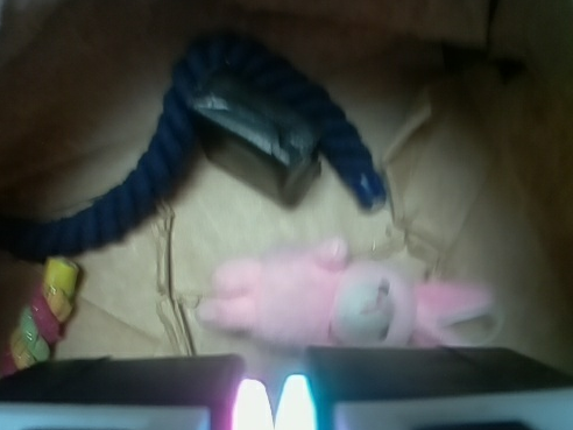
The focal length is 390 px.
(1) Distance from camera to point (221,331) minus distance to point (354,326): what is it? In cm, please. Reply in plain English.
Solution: My estimate is 2.9 centimetres.
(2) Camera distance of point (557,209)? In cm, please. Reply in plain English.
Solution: Roughly 16.2 centimetres.
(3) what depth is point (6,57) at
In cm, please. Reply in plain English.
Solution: I'd say 11.3 centimetres.
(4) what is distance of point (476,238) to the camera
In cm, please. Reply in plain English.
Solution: Depth: 16.5 centimetres.
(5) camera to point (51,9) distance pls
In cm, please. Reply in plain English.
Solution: Somewhere near 11.1 centimetres.
